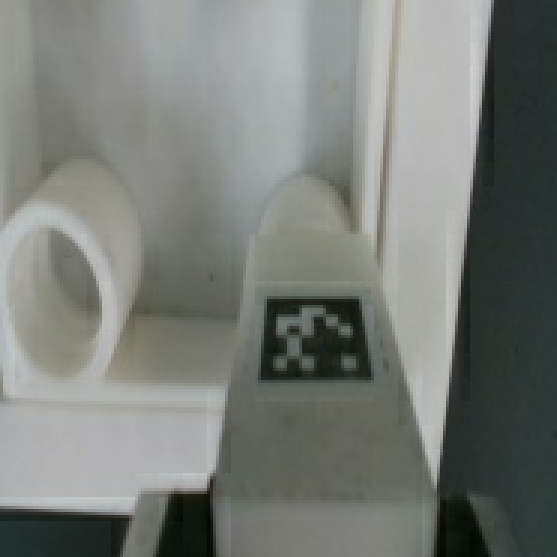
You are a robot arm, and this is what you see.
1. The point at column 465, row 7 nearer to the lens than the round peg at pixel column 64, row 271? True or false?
true
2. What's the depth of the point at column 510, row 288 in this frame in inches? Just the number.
6.1
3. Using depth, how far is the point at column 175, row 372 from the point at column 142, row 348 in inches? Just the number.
0.5
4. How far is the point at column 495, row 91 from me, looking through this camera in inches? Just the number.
5.6
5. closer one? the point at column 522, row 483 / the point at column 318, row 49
point at column 318, row 49
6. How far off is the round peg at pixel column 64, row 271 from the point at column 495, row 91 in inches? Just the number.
5.4
